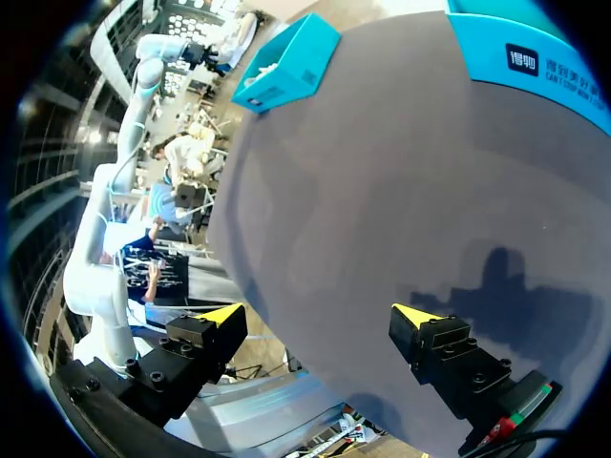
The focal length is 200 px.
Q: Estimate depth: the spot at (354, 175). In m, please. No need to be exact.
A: 0.35 metres
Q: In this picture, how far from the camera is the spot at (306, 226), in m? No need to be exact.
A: 0.42 metres
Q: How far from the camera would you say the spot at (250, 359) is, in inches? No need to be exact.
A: 80 inches
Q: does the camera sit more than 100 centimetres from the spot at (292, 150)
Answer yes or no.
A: no
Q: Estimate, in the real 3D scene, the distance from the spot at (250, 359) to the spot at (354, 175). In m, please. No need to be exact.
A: 2.53 metres
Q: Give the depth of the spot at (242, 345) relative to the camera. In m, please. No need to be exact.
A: 2.18 metres
